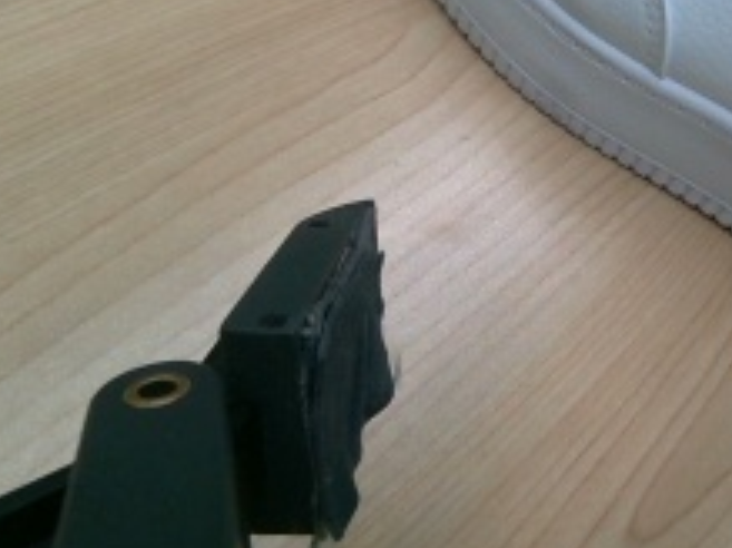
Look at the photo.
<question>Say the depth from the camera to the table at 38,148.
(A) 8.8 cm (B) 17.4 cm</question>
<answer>B</answer>
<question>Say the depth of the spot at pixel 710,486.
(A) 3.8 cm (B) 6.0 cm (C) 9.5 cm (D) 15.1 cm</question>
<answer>D</answer>
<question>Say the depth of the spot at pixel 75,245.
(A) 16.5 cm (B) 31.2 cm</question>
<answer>A</answer>
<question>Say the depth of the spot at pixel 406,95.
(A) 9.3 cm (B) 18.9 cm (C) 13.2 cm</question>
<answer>B</answer>
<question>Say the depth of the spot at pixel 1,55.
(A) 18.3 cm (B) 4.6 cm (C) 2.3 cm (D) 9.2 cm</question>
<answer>A</answer>
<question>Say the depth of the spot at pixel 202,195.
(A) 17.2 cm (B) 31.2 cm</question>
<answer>A</answer>
